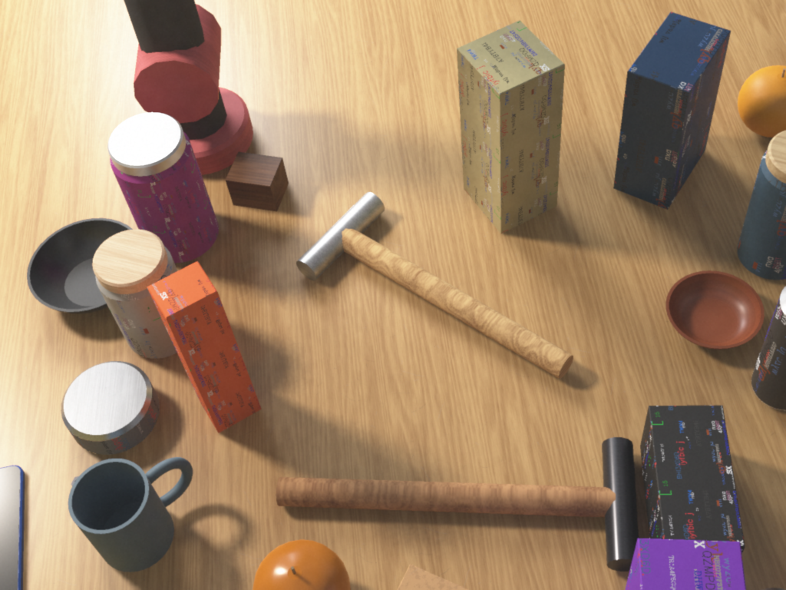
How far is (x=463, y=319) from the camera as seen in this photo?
39.95 inches

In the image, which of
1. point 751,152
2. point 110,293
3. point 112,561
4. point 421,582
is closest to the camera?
point 421,582

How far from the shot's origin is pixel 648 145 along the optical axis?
1.03 metres

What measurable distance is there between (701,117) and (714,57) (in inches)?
3.09

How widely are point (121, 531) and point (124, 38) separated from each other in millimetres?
711

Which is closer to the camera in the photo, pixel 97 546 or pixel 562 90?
pixel 97 546

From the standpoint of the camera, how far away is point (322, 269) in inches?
41.93

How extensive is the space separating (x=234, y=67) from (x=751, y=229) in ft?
2.08

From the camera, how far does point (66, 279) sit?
1.10 metres

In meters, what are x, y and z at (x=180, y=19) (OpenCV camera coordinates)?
(-0.208, -0.270, 1.038)

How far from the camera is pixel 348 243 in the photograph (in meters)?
1.07

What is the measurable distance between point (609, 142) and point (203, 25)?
0.45 metres

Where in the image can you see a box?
(669, 108)

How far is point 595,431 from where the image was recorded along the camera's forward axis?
0.95m

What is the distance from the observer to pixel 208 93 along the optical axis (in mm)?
1089

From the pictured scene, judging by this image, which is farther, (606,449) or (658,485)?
(606,449)

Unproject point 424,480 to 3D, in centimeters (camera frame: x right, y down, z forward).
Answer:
(2.8, 16.4, 93.4)

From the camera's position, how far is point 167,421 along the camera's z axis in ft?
3.26
